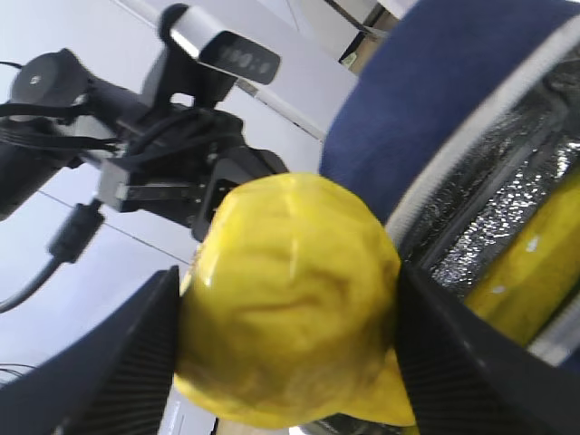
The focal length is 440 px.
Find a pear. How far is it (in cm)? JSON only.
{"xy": [290, 362], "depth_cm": 10.1}
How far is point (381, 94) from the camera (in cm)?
17.3
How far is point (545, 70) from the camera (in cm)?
13.2
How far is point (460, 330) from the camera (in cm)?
8.4
